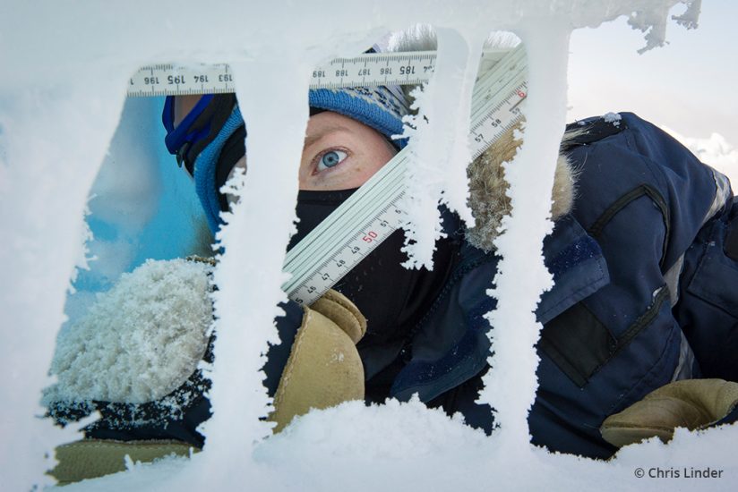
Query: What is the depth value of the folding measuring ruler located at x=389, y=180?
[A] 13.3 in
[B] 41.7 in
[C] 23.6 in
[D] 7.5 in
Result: A
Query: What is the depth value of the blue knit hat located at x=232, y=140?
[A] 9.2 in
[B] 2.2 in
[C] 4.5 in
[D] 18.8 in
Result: D
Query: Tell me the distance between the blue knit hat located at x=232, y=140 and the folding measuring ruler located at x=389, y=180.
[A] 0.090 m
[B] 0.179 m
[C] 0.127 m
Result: B
